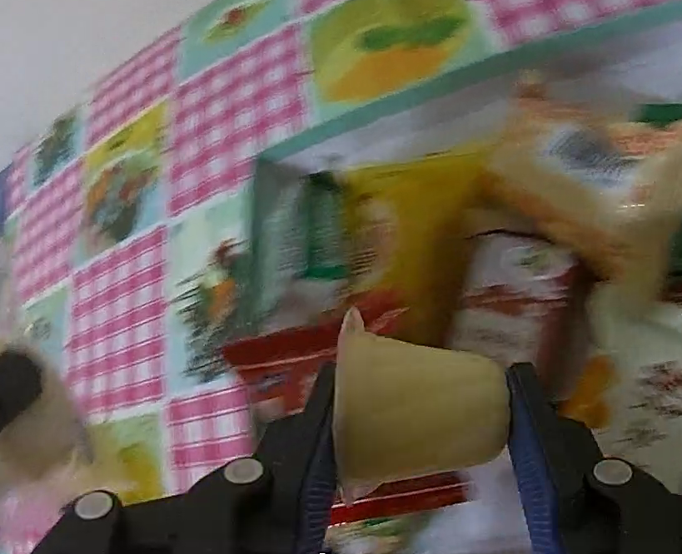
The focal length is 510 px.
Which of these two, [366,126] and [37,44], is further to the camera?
[37,44]

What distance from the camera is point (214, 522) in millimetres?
72

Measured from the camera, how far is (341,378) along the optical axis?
0.111 meters

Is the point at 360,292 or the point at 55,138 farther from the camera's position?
the point at 55,138

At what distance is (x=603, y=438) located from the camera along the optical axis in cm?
15.3

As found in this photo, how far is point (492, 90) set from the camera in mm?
239

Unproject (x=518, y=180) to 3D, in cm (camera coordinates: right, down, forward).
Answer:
(6.7, -3.7, 18.4)

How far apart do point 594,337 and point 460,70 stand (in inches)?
5.77

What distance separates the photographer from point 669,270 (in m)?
0.148

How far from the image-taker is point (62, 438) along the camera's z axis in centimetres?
14.5

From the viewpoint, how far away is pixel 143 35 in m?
0.441

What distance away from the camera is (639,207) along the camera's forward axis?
0.139 meters

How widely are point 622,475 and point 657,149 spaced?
111 mm

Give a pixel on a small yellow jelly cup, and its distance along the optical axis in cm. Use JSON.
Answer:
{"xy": [420, 421], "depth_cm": 10.7}

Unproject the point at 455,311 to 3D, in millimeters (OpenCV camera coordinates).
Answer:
(44, 14, 195)

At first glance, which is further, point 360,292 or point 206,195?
point 206,195

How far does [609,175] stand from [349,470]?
0.119 meters

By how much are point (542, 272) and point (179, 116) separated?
0.312m
